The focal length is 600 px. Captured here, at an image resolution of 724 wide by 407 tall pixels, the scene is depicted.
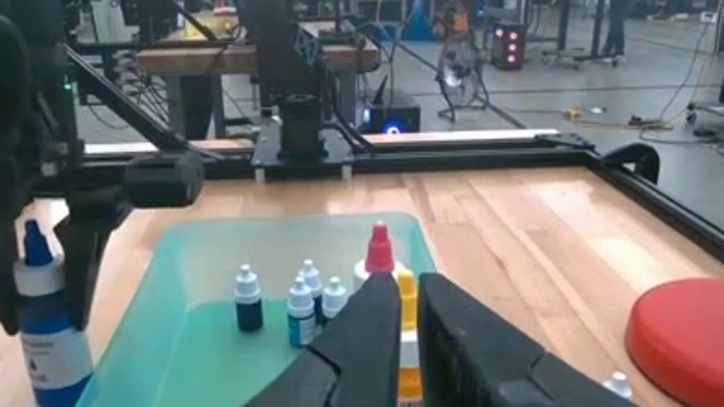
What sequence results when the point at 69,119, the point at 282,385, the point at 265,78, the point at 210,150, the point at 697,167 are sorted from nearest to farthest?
the point at 282,385 < the point at 69,119 < the point at 265,78 < the point at 210,150 < the point at 697,167

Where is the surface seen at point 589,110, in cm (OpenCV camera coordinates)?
(152.2, -62.5, 406.0)

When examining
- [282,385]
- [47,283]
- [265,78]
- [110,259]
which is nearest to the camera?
[282,385]

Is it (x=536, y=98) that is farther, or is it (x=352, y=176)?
(x=536, y=98)

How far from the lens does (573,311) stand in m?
0.456

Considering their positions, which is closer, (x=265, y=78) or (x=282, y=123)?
(x=265, y=78)

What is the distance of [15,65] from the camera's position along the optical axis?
9.96 inches

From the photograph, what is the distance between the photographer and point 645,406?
35.8 cm

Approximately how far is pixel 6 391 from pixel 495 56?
180.84 inches

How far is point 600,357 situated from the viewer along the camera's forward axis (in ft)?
1.321

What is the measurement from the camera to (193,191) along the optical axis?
0.308 m

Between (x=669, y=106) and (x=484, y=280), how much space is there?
14.002 ft

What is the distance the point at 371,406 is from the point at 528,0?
4.872m

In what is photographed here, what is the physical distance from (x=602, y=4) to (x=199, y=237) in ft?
15.829

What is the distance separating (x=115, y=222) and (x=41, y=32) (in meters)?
0.098

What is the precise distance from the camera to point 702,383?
35.1 centimetres

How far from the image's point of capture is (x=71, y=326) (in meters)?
0.326

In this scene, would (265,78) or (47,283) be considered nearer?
(47,283)

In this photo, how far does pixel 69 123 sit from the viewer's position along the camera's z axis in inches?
11.34

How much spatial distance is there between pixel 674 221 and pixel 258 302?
43.5 cm

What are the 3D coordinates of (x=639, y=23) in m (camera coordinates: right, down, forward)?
(2.206, -1.435, 4.835)

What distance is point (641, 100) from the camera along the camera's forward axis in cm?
426.7

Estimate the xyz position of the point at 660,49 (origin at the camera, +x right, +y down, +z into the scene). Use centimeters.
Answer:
(235.0, -121.9, 479.6)
